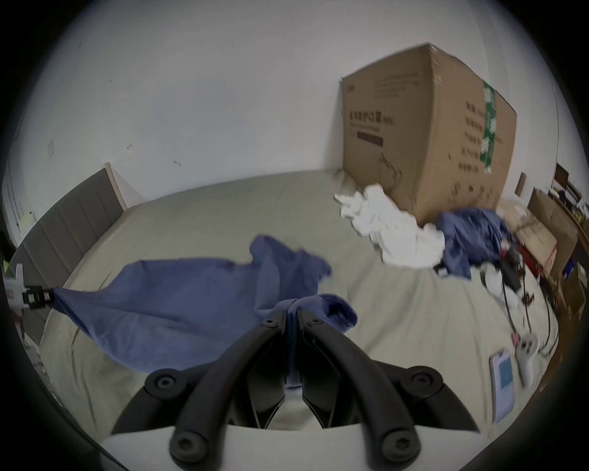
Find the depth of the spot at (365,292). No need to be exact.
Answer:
0.28 m.
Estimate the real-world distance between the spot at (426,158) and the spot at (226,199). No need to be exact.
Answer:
0.67 m.
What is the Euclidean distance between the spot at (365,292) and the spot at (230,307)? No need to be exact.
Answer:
0.24 m.
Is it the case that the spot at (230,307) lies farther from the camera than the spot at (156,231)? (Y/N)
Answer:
N.
